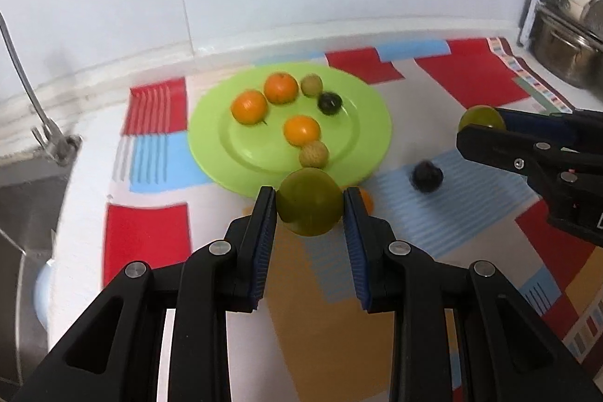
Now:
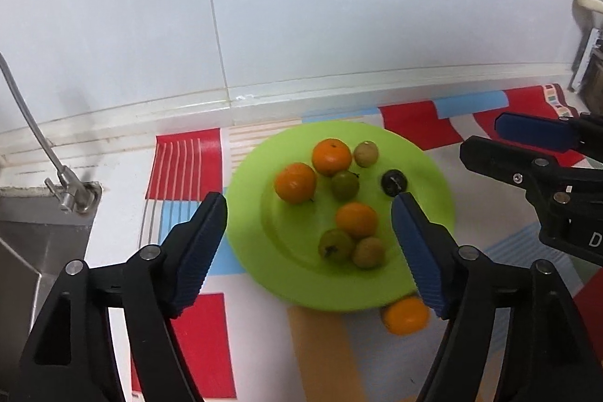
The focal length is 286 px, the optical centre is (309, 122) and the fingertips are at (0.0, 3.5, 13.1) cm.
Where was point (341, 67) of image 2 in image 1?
[290, 20]
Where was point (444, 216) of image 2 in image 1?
[383, 133]
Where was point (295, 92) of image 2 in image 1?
[249, 42]
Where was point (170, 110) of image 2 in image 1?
[142, 64]
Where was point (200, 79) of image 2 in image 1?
[167, 35]
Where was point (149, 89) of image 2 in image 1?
[123, 48]
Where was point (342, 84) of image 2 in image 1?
[290, 33]
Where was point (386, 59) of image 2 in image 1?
[331, 12]
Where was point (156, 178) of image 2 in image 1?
[130, 121]
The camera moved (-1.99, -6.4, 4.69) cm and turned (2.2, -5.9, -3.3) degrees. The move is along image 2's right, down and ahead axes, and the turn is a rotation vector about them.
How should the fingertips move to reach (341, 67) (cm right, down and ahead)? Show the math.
In image 1: (290, 20)
Lens distortion: too large to triangulate
Depth by eye ≈ 34.2 cm
Right of the camera ≈ 4.0 cm
Down from the camera ≈ -6.6 cm
Offset = (right, down, depth) − fingertips = (4.0, -6.6, 34.2) − (0.0, 3.5, 13.1) = (4.0, -10.1, 21.1) cm
Between the fingers? no
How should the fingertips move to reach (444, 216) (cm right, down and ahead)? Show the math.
In image 1: (383, 133)
Lens distortion: too large to triangulate
Depth by eye ≈ 23.2 cm
Right of the camera ≈ 12.5 cm
Down from the camera ≈ 8.7 cm
Offset = (right, down, depth) − fingertips = (12.5, 8.7, 23.2) − (0.0, 3.5, 13.1) = (12.5, 5.2, 10.1) cm
Between the fingers? no
